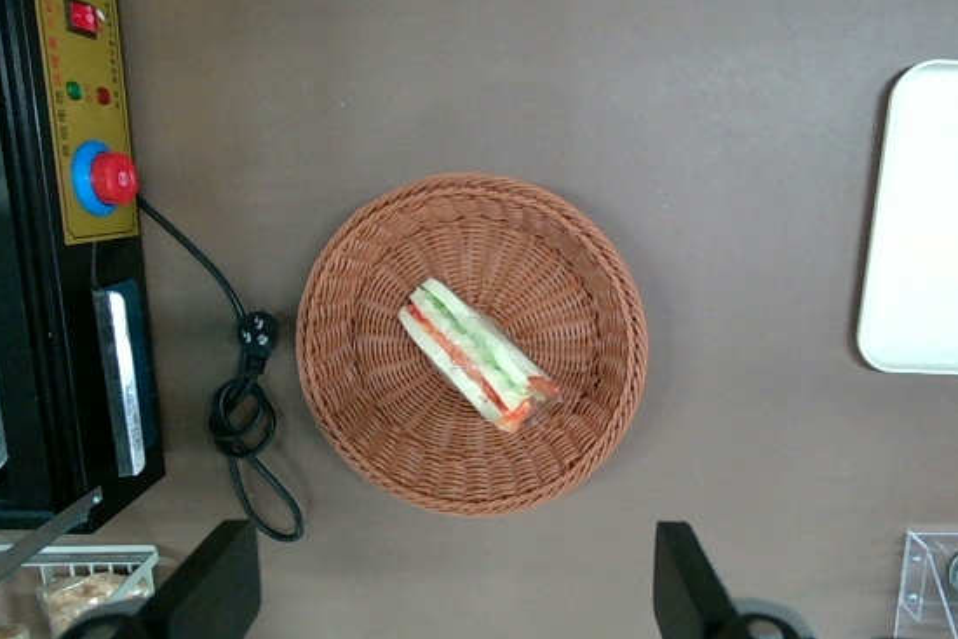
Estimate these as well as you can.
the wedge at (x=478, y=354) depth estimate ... 51.3 centimeters.
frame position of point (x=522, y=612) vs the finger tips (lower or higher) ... Lower.
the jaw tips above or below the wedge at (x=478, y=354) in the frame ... Below.
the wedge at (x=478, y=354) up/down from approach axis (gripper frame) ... Down 3.6 centimeters.
